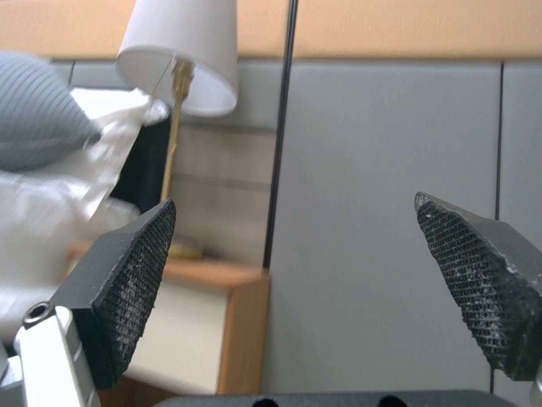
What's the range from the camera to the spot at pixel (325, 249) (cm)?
72.2 cm
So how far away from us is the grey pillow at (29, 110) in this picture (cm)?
54.3 cm
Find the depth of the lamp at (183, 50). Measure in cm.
61.5 cm
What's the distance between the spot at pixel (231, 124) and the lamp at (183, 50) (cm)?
24.3 cm
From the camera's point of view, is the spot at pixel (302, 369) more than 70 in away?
No
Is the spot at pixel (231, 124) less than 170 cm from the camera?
Yes
